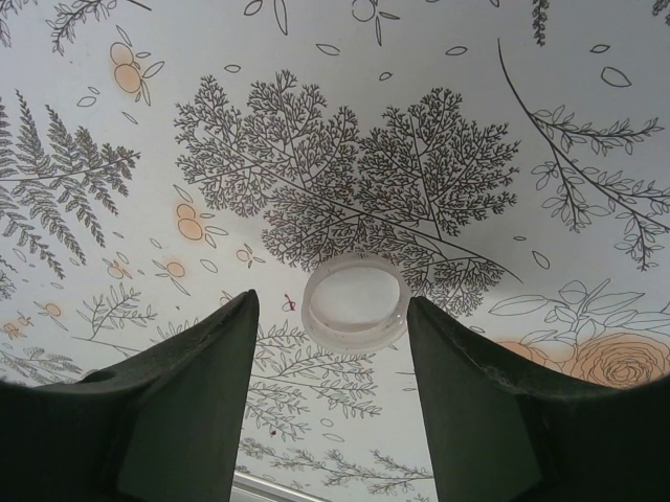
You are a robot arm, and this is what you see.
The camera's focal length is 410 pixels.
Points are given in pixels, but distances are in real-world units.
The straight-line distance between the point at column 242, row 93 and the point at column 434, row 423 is 11.8cm.
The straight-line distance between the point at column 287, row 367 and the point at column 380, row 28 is 14.8cm.
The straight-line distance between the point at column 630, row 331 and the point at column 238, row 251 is 15.2cm.
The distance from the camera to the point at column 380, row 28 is 12.0cm.
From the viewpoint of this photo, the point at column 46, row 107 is 15.9cm away.
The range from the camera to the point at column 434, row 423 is 10.9cm.
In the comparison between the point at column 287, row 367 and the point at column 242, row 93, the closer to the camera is the point at column 242, row 93.
